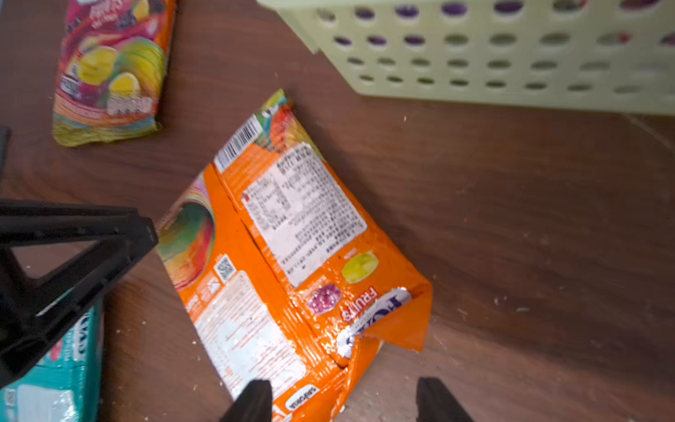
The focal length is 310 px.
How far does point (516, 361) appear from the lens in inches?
5.69

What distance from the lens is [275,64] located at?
0.735 ft

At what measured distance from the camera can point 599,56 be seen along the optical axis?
0.110 m

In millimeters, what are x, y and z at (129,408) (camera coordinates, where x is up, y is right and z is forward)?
(-142, -161, 226)

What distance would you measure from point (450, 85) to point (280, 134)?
99 mm

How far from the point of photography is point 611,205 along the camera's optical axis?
0.141m

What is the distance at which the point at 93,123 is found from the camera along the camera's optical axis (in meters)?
0.268

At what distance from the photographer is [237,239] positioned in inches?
7.47

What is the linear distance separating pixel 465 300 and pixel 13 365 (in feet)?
0.687

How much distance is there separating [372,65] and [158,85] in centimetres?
19.4

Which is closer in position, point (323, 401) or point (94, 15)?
point (323, 401)

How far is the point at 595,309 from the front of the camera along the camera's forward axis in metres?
0.137

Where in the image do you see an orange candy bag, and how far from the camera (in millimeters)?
[286, 250], 175 millimeters

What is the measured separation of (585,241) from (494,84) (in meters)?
0.077

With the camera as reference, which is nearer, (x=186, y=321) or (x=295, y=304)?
(x=295, y=304)

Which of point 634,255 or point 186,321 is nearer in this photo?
point 634,255

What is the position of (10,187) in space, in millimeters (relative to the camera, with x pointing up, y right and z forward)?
(25, -372, 335)

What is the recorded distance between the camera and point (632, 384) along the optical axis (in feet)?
0.424
